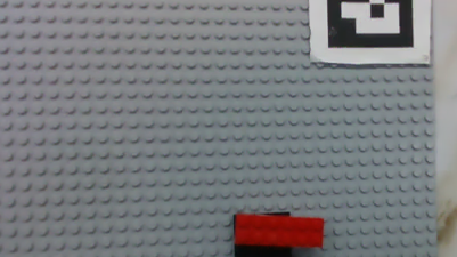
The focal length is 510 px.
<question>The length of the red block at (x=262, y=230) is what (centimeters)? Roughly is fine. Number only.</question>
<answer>5</answer>
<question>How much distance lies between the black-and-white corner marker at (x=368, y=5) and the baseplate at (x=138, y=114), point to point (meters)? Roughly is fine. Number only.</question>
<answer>0.14</answer>
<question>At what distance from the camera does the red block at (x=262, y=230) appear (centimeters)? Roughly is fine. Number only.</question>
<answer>28</answer>
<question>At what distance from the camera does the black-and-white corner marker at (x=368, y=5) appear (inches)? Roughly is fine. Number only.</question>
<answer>12</answer>
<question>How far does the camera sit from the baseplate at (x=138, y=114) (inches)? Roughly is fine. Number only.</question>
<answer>11</answer>
